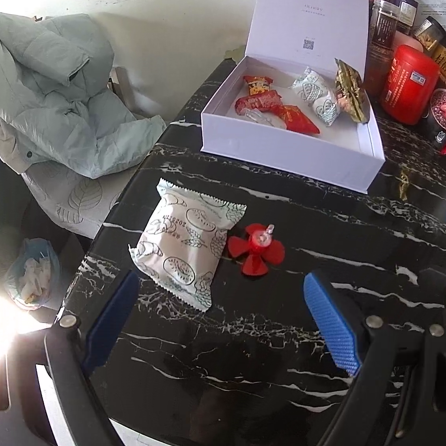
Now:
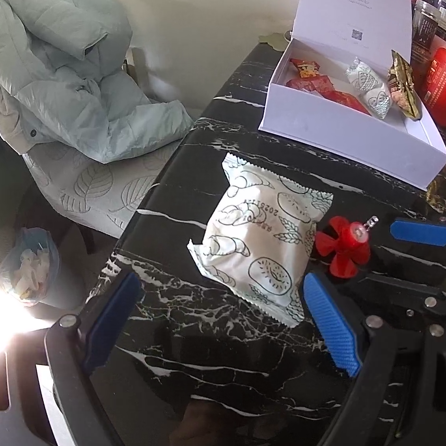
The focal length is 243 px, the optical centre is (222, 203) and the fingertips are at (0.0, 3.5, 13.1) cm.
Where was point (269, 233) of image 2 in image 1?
[178, 240]
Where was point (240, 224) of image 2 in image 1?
[158, 233]
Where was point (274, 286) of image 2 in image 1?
[181, 277]
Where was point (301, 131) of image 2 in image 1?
[234, 150]
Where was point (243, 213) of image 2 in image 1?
[161, 225]
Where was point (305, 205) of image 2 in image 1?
[220, 216]
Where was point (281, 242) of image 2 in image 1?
[187, 246]
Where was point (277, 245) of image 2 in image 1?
[183, 248]
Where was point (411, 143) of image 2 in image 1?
[339, 152]
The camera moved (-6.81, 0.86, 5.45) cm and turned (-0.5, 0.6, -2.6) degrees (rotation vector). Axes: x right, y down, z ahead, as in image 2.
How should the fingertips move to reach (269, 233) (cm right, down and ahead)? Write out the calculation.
Match in image 1: (178, 240)
Lens distortion: small
Corrected for the turn = (178, 240) rotated by (0.5, -0.6, 2.6) degrees = (174, 236)
Parallax in x = 174 − 269 = -95 px
Pixels from centre = 174 − 222 = -48 px
Depth = (focal length × move right − pixels from centre × move ahead) / parallax = (243 × (-6.81) − (-48) × 5.45) / (-95) = (-1654.83 − (-261.6)) / (-95) = -1393.23 / (-95) = 14.7 cm
Right of the camera = (x − centre x) × depth / focal length = (269 − 222) × 14.7 / 243 = 2.8 cm
Down from the camera = (y − centre y) × depth / focal length = (233 − 203) × 14.7 / 243 = 1.8 cm
Offset = (right, down, depth) − fingertips = (2.8, 1.8, 14.7) − (0.0, 3.5, 13.1) = (2.8, -1.7, 1.6) cm
Between the fingers? no
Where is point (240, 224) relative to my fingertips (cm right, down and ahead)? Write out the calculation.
Match in image 1: (158, 233)
Lens distortion: small
Corrected for the turn = (158, 233) rotated by (0.5, -0.6, 2.6) degrees = (154, 228)
Parallax in x = 154 − 240 = -86 px
Pixels from centre = 154 − 222 = -68 px
Depth = (focal length × move right − pixels from centre × move ahead) / parallax = (243 × (-6.81) − (-68) × 5.45) / (-86) = (-1654.83 − (-370.6)) / (-86) = -1284.23 / (-86) = 14.9 cm
Right of the camera = (x − centre x) × depth / focal length = (240 − 222) × 14.9 / 243 = 1.1 cm
Down from the camera = (y − centre y) × depth / focal length = (224 − 203) × 14.9 / 243 = 1.3 cm
Offset = (right, down, depth) − fingertips = (1.1, 1.3, 14.9) − (0.0, 3.5, 13.1) = (1.1, -2.2, 1.8) cm
Between the fingers? no
